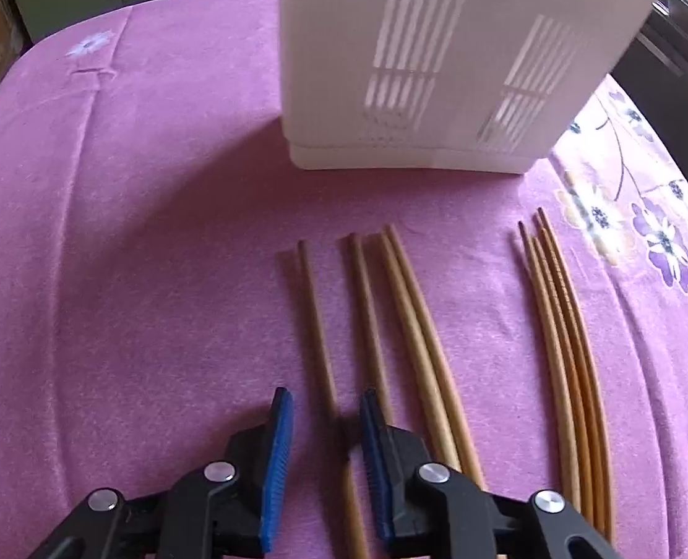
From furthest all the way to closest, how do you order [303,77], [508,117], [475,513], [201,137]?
1. [201,137]
2. [508,117]
3. [303,77]
4. [475,513]

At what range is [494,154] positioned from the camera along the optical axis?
6.78 inches

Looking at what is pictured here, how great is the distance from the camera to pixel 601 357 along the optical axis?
151 mm

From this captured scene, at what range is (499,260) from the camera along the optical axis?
16.4 cm

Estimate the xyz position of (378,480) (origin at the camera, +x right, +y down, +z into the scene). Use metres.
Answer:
(0.008, 0.045, 0.077)

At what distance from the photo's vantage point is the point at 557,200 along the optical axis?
188 mm

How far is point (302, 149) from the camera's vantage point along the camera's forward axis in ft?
0.516

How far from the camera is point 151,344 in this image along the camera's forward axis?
12.8 cm

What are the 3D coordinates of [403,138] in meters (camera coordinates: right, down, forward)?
(0.026, -0.062, 0.157)

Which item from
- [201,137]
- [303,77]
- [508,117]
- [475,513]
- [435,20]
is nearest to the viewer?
[475,513]

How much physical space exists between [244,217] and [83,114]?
0.143 meters

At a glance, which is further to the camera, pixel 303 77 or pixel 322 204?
pixel 322 204

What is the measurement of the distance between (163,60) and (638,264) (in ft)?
1.080

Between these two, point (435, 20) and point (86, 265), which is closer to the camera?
point (435, 20)

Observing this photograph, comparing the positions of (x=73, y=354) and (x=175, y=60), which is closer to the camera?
(x=73, y=354)

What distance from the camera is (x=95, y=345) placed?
12.4 cm

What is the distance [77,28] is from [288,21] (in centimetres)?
31.1

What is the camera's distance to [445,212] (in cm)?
17.1

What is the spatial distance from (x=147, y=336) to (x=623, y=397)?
0.709 ft

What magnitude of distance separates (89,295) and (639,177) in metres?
0.355

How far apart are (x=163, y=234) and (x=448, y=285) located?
0.122 meters

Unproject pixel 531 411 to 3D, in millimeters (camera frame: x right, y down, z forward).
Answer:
(78, 52, 136)

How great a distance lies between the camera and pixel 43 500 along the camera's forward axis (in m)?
0.094
